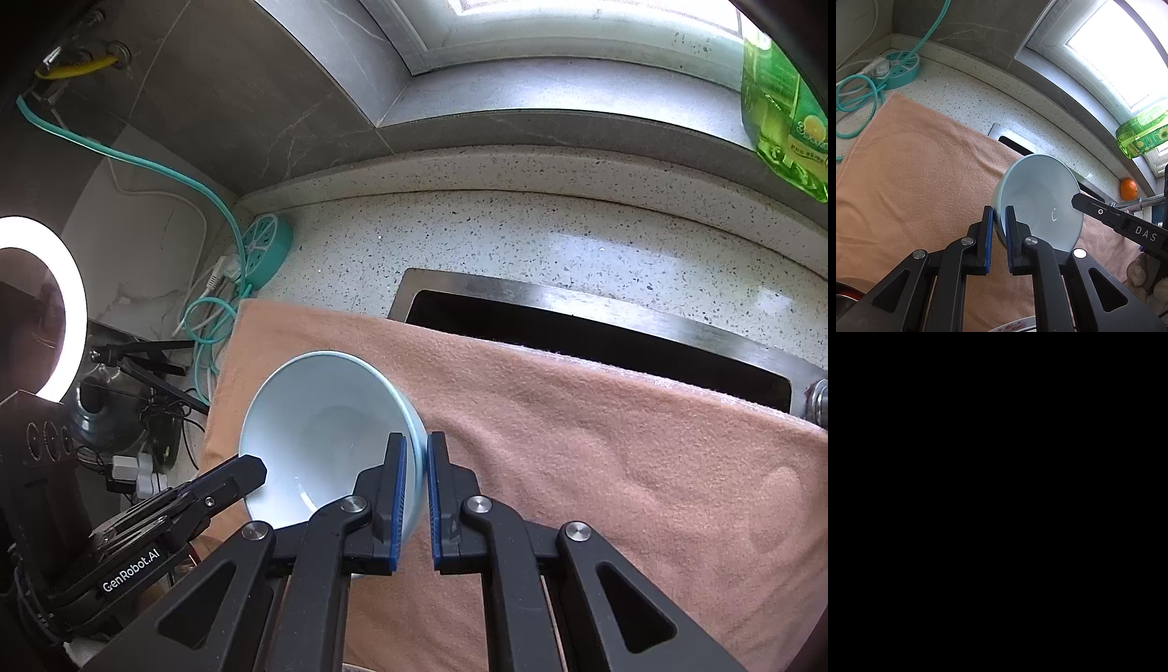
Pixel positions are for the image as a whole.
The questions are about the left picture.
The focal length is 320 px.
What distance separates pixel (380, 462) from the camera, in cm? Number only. 15.2
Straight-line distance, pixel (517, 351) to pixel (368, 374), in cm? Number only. 9.5
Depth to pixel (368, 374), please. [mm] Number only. 138
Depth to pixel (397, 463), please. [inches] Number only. 3.9
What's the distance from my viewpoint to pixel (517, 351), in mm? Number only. 185
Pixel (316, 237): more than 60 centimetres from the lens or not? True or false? false
